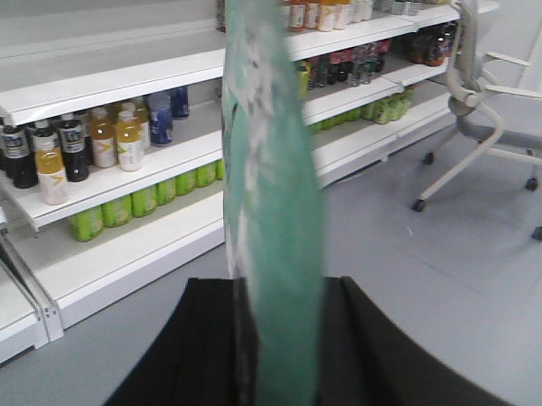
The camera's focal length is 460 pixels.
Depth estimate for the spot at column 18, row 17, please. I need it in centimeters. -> 122.5
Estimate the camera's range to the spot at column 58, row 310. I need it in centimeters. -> 130.8
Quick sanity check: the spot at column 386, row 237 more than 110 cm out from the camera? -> Yep.
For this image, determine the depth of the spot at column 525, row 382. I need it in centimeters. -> 141.4
